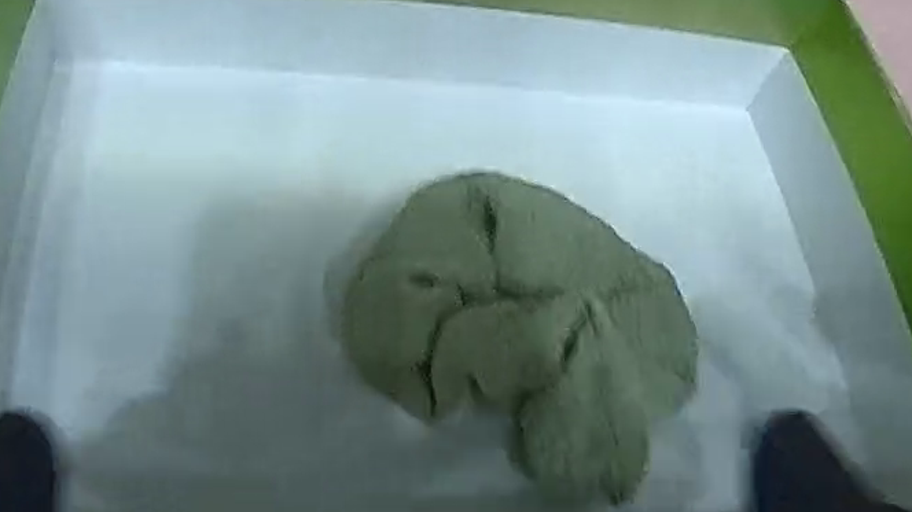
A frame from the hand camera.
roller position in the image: No roller in view.
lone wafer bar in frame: N.
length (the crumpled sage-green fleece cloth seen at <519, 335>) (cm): 10
